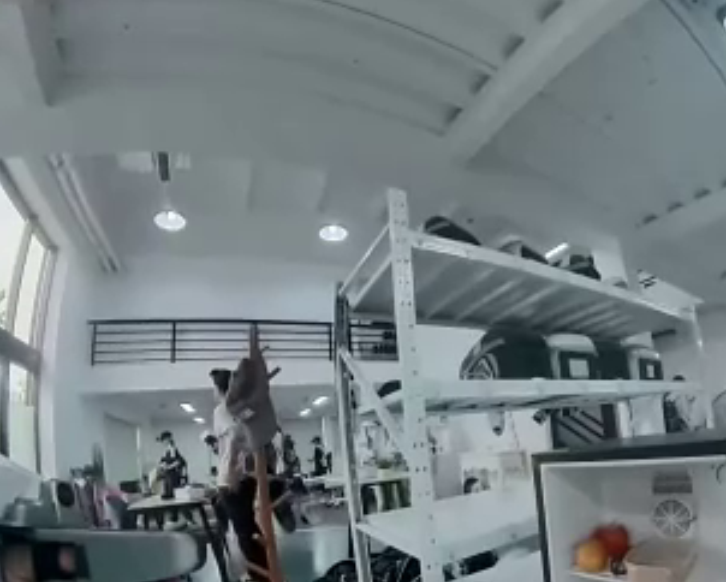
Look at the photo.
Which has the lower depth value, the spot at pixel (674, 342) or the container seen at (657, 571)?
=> container seen at (657, 571)
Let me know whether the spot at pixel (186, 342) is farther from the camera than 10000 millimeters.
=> no
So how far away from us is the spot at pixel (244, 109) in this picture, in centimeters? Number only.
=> 177.0
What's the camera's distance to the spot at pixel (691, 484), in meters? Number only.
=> 0.437
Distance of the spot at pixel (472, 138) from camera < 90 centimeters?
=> no
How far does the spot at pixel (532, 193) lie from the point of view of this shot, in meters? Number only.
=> 2.301
